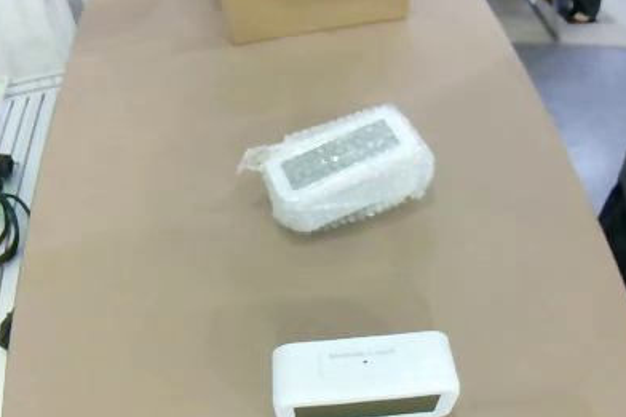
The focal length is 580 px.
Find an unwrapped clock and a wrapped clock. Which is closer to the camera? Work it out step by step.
Unwrapped clock: at (366, 379), depth ≈ 40.5 cm
Wrapped clock: at (344, 166), depth ≈ 51.8 cm
Comparison: 40.5 < 51.8
Closer: unwrapped clock
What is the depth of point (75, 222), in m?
0.575
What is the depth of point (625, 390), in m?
0.461
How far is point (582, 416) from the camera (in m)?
0.453
